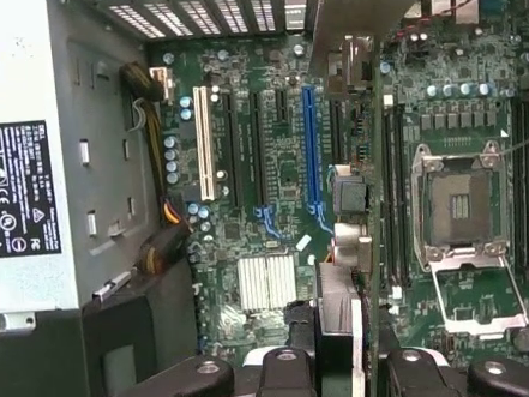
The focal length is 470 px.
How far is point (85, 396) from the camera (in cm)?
23.2
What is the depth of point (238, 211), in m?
0.373
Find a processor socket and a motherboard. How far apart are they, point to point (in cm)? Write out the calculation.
Processor socket: at (458, 188), depth ≈ 37.6 cm
Motherboard: at (269, 157), depth ≈ 37.0 cm
Offset in the image plane ≈ 15.2 cm
Depth offset = 37.6 - 37.0 = 0.6 cm
Distance = √(offset in the image plane² + depth offset²) = √(15.2² + 0.6²) = 15.2 cm
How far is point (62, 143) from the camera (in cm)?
22.6
